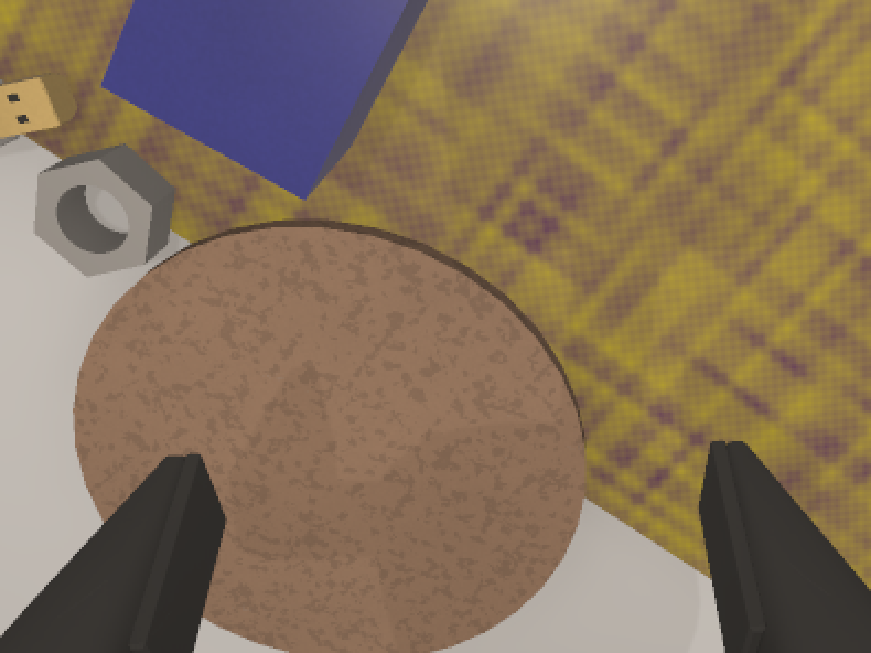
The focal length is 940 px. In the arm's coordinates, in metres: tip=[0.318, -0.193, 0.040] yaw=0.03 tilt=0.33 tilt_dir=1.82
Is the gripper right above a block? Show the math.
Block: at (276, 1)
Where the gripper would land: (491, 330)
Error right in the picture ~ -0.024 m
Error up in the picture ~ 0.061 m
Picture right, in the arm's axes = (cos(yaw), sin(yaw)) = (cos(0.03), sin(0.03)) = (1.000, 0.030)
Picture up, in the arm's axes = (-sin(yaw), cos(yaw)) = (-0.030, 1.000)
Move = error right * picture right + error up * picture up = -0.024 * (1.000, 0.030) + 0.061 * (-0.030, 1.000) = (-0.026, 0.060) m
Goal = tip + move = (0.318, -0.193) + (-0.026, 0.060) = (0.292, -0.133) m
Distance to move = sqrt((-0.026)**2 + 0.060**2) = 0.065 m
Lined up (within 0.02 m)? 0.065 >= 0.02, so no
